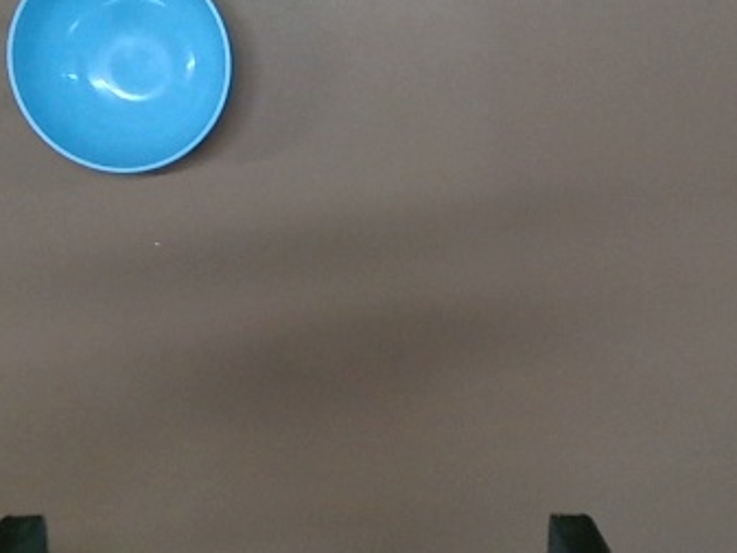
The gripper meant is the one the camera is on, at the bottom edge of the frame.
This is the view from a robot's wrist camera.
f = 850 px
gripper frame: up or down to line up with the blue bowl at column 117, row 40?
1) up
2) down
1)
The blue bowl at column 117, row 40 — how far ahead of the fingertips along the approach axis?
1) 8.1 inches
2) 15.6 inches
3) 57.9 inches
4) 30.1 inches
2)
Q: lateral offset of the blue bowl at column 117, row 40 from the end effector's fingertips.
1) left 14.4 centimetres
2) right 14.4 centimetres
1)
